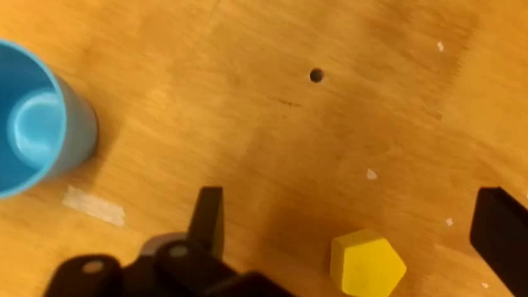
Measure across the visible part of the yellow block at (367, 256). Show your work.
Actual size ≈ 4.1 cm
Edge pixels: (343, 293), (382, 236)
Size in pixels = √((382 − 343)² + (293 − 236)²) = 69 px
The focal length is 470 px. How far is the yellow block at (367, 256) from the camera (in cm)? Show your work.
Distance from the camera = focal length × actual size / size in pixels = 470 × 4.1 / 69 = 27.9 cm
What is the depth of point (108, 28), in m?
0.318
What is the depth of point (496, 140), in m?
0.324
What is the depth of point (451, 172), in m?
0.323
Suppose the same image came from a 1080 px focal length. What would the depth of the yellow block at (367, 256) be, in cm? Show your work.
Distance from the camera = focal length × actual size / size in pixels = 1080 × 4.1 / 69 = 64.2 cm
